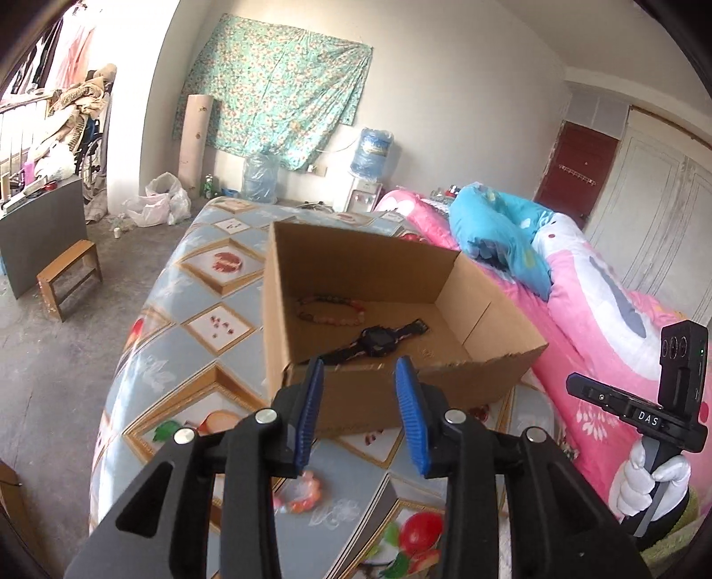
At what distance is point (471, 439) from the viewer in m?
0.065

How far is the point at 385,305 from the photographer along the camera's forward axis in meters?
0.424

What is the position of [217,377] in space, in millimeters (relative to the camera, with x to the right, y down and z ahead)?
(-138, 76, 238)

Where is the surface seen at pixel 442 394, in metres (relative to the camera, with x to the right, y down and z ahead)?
(0.031, 0.034, 0.091)

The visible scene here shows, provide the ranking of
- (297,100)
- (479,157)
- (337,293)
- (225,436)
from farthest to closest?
(479,157) > (297,100) > (337,293) > (225,436)

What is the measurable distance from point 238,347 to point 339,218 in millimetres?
505

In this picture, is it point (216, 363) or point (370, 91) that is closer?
point (216, 363)

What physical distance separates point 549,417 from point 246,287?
47.4 centimetres

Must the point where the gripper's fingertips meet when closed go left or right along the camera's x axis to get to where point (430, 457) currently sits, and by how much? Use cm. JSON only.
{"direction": "right", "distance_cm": 2.1}

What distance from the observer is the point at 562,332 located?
1.657 feet

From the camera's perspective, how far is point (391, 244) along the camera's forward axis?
0.370 meters

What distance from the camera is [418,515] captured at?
18.3 centimetres

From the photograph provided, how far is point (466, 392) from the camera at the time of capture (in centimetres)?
24.6

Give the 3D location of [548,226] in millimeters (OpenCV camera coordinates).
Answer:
(567, -218, 646)

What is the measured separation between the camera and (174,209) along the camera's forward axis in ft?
4.281

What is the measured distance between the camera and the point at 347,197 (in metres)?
2.027

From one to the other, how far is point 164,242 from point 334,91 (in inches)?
61.10

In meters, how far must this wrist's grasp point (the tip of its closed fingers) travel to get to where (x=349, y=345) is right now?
0.197

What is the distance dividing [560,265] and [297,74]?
199.2 centimetres

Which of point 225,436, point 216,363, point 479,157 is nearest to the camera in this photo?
point 225,436

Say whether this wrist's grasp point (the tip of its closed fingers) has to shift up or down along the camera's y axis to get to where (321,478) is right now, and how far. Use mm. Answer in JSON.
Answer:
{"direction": "down", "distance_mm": 116}

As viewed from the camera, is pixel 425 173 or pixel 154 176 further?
pixel 425 173

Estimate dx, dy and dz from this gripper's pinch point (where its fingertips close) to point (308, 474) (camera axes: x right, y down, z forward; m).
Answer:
(-0.040, 0.110, 0.062)

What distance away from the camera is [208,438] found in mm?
68

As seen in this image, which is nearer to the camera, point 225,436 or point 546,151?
point 225,436

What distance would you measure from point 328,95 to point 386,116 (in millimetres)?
491

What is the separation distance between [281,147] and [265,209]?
152.5 cm
